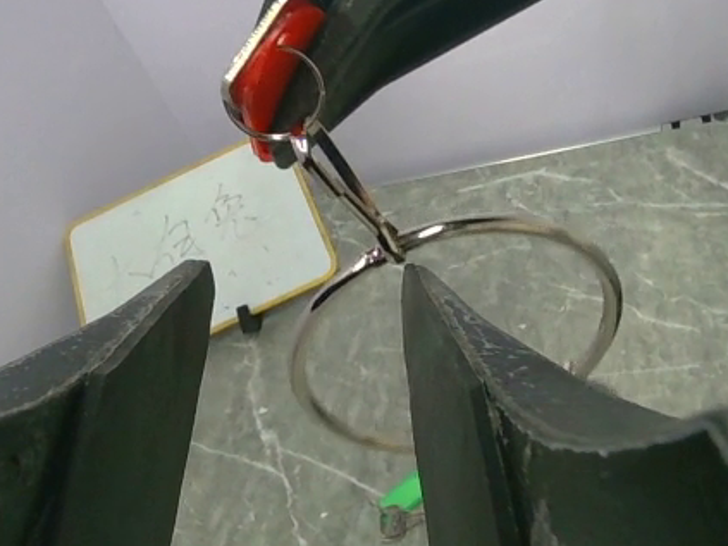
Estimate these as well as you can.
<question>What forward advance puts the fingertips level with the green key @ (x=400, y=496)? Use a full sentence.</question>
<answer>The green key @ (x=400, y=496) lies ahead of the gripper tips, along the gripper axis, by 7.0 cm.</answer>
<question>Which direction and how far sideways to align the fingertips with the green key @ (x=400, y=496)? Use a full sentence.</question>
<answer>To line the gripper up with the green key @ (x=400, y=496), it needs to move 4.7 cm right.</answer>
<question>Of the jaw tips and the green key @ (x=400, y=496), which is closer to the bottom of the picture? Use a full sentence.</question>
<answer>The green key @ (x=400, y=496) is closer to the bottom edge than the jaw tips.</answer>
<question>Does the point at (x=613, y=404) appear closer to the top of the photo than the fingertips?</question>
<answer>No.</answer>
